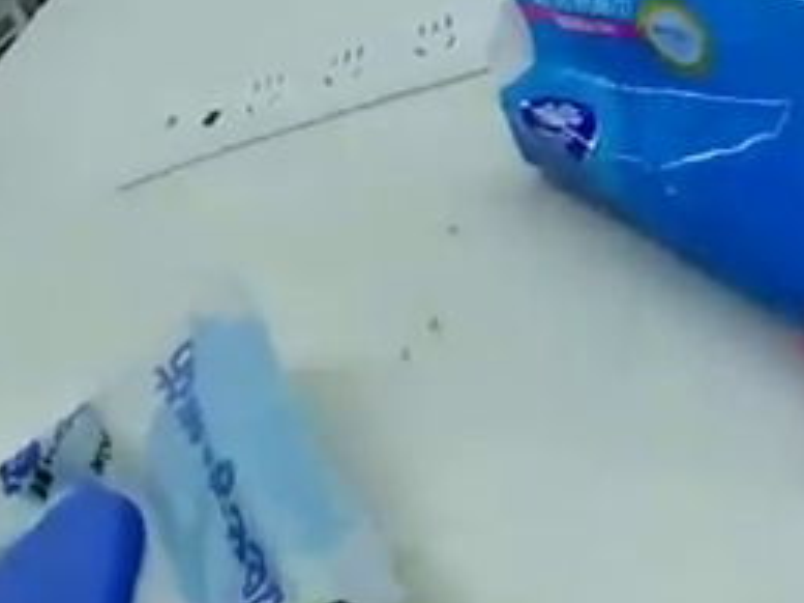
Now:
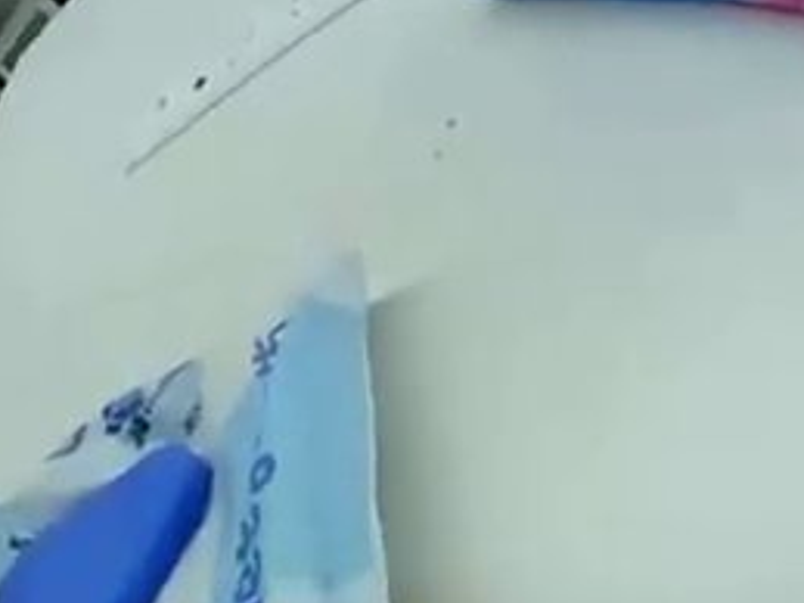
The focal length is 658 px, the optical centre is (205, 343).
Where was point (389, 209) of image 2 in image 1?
[339, 388]
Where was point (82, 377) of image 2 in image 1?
[20, 401]
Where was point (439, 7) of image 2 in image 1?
[473, 162]
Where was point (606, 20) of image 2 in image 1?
[643, 268]
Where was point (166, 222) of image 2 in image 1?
[136, 269]
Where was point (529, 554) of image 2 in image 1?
out of view
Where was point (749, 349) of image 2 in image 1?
out of view
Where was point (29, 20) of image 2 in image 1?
out of view
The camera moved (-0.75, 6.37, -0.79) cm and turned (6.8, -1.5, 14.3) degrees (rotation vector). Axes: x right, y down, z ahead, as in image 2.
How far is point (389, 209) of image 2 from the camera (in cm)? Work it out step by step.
In image 1: (339, 388)
Lens distortion: too large to triangulate
Depth by eye ≈ 18.9 cm
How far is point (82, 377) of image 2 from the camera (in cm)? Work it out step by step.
In image 1: (20, 401)
Lens distortion: small
Without the rotation = (20, 401) rotated by (-6.8, 1.5, -14.3) degrees = (65, 522)
Parallax in y = 522 - 377 = 145 px
Pixels from centre = 522 - 343 = 179 px
Depth = (focal length · move down - pixels from centre · move ahead) / parallax = (658 · 6.37 - 179 · (-0.79)) / 145 = (4191.46 - (-141.41)) / 145 = 4332.87 / 145 = 29.9 cm
